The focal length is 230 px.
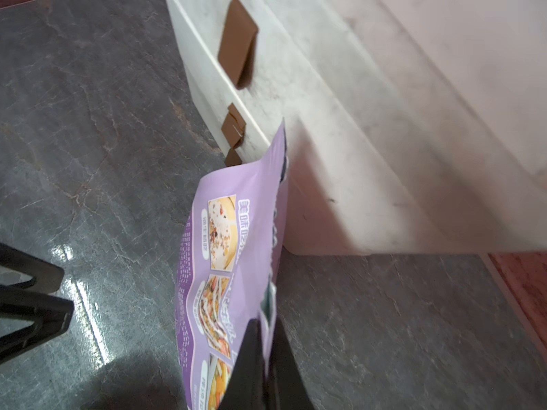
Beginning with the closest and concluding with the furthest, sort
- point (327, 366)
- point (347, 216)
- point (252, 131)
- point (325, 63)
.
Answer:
point (325, 63)
point (347, 216)
point (252, 131)
point (327, 366)

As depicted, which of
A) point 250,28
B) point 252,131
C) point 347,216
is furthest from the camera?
point 252,131

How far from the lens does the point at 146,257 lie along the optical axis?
27.1cm

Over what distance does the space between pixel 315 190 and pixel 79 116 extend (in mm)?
331

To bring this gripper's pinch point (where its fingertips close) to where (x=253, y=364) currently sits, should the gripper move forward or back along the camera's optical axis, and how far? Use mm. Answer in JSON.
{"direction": "back", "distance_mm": 27}

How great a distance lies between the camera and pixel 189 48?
200 millimetres

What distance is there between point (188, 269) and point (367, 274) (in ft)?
0.80

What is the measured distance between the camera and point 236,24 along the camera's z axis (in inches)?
4.25

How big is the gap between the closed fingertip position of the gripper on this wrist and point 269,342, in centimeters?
2.3

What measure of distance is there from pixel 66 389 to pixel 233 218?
27.5 cm

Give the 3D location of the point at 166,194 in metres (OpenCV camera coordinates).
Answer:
(-0.138, -0.012, 0.289)

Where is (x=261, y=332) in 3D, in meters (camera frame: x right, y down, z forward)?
(-0.005, 0.043, 0.084)

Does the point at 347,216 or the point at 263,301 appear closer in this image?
the point at 263,301

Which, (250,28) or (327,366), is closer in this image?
(250,28)

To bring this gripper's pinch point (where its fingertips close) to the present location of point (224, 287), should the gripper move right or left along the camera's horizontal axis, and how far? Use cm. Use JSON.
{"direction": "left", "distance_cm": 2.4}

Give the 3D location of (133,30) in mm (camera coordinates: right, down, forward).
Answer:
(-208, -240, 324)

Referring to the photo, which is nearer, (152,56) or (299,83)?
(299,83)

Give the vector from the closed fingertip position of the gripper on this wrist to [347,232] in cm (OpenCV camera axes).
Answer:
(4.8, -3.4, 4.4)

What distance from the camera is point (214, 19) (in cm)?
13.3

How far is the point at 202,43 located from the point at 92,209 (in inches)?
9.03

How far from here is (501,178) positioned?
0.07 meters

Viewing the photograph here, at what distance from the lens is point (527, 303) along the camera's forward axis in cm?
35.2

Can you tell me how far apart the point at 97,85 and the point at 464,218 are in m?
0.41

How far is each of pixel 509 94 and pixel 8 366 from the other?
420 millimetres

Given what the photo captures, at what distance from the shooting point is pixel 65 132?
11.04 inches

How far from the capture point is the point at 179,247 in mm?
280

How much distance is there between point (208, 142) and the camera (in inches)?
12.31
